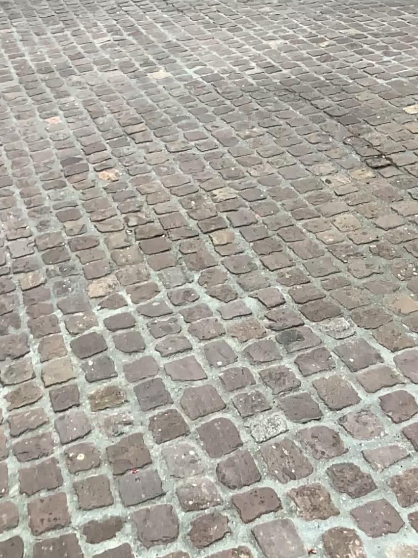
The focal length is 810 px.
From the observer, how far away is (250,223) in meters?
2.81

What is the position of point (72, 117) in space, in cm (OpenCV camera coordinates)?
(-64, -76, 375)

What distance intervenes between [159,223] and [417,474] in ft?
4.37

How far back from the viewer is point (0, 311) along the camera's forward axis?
248cm

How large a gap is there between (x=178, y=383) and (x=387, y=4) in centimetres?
356

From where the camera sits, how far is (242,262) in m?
2.61

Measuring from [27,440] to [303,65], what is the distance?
2.74 metres

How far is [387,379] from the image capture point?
2111 millimetres

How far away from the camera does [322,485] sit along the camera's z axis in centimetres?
184

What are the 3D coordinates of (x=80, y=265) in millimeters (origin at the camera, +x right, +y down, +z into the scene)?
(-425, -43, 2667)

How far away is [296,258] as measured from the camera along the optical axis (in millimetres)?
2612

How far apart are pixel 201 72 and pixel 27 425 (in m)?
2.54

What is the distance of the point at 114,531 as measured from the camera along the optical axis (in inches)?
70.0

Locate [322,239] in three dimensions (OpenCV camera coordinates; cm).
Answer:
(38, -13, 270)

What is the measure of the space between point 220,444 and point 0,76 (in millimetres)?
3030

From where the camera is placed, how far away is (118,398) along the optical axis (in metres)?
2.12

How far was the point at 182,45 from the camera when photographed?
4480 millimetres
